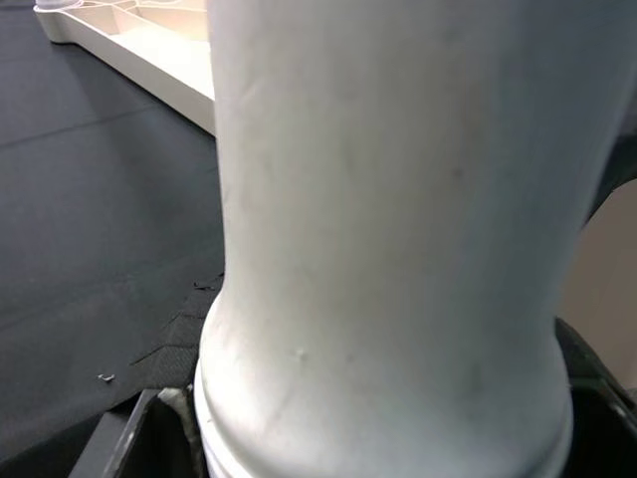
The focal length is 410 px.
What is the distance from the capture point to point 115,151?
329 mm

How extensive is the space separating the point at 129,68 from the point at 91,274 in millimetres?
271

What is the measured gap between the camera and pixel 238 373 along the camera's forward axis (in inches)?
2.41

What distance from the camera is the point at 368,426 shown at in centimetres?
5.5

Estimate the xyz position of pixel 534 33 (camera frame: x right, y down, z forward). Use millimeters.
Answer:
(22, -22, 42)

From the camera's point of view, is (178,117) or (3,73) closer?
(178,117)

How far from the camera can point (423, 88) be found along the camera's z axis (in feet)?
0.14

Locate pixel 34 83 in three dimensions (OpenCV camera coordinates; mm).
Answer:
(-305, -169, 426)

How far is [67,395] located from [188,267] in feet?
0.28

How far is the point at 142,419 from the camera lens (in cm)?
5.9

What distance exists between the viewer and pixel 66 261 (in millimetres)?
245

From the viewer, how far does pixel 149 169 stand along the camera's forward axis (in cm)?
30.8

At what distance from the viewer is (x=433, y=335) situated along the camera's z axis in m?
0.06

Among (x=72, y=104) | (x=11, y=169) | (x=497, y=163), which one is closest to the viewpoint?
(x=497, y=163)

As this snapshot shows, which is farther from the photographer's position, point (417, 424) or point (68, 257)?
point (68, 257)

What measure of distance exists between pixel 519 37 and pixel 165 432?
0.07 meters

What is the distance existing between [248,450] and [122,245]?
0.747 feet

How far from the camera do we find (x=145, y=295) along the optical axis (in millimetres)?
225

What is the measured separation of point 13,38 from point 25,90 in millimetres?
170

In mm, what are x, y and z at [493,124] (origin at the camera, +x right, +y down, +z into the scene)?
(19, -13, 45)

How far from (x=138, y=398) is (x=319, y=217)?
0.135ft

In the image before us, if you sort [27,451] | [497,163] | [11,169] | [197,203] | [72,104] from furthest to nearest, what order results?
[72,104]
[11,169]
[197,203]
[27,451]
[497,163]

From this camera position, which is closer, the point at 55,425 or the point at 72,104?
the point at 55,425
